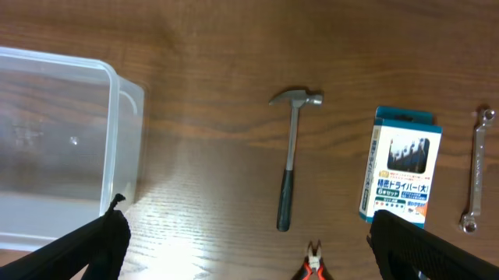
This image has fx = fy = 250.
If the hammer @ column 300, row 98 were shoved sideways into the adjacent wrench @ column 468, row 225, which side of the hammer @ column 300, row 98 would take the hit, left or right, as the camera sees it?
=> Right
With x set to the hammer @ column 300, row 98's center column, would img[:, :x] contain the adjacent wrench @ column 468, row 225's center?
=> No
